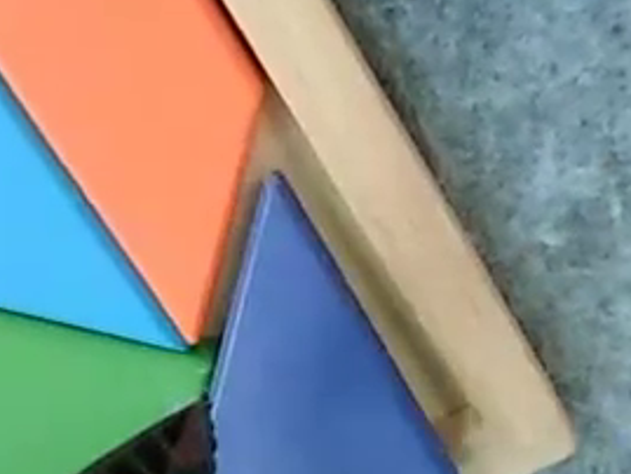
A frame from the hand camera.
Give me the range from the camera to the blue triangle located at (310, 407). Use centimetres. 13.9 centimetres
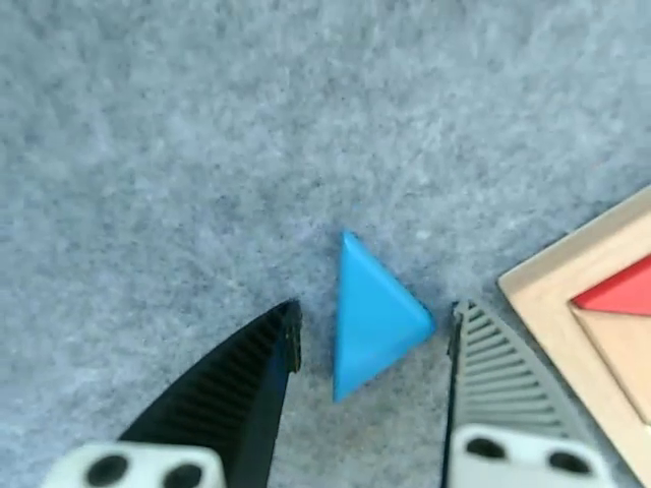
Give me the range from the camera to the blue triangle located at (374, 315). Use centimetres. 11.2 centimetres
